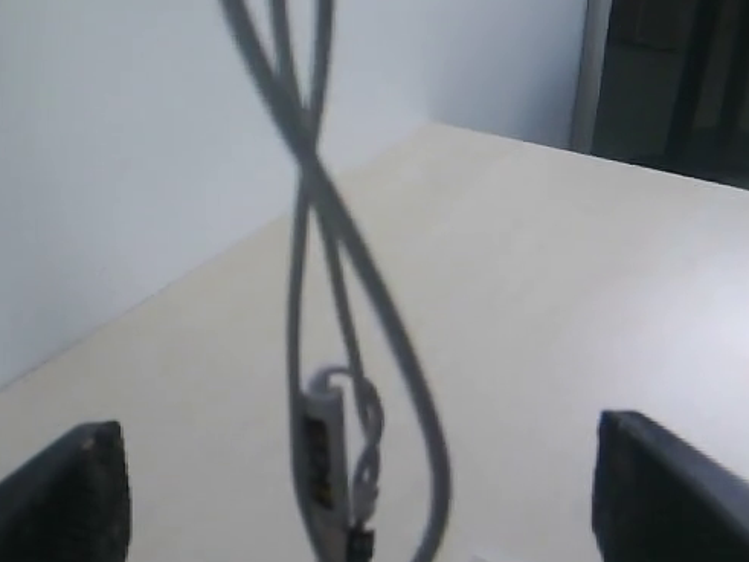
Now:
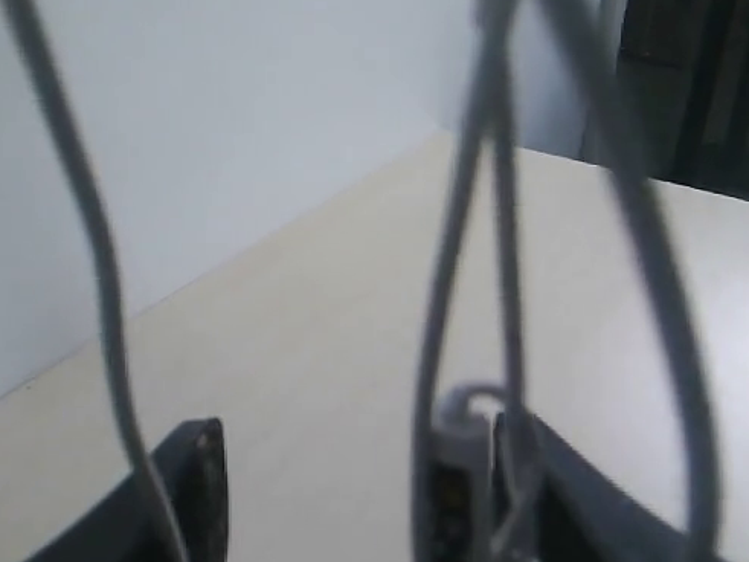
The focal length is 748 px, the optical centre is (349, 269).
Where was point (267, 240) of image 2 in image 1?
[260, 232]
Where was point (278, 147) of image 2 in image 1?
[269, 141]
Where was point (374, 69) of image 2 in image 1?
[362, 63]
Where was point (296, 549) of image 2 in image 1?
[289, 523]
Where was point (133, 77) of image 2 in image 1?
[125, 76]
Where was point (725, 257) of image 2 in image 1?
[704, 239]
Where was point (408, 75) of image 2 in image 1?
[395, 68]
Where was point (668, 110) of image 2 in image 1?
[662, 96]
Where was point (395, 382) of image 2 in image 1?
[384, 366]
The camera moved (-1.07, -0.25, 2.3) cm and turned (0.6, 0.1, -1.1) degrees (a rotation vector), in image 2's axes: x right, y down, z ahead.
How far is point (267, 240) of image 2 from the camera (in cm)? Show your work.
Match in image 1: (260, 232)
Lens distortion: small
With the camera's turn undone = (260, 232) rotated by (-0.6, -0.1, 1.1) degrees = (259, 238)
Disparity in x = 259 − 267 = -8 px, too small to triangulate
Estimated depth ≈ 81.6 cm
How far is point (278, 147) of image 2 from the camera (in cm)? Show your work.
Match in image 1: (269, 141)
Lens distortion: small
With the camera's turn undone = (269, 141) rotated by (-0.6, -0.1, 1.1) degrees = (270, 148)
Disparity in x = 270 − 278 = -8 px, too small to triangulate
Estimated depth ≈ 78.2 cm
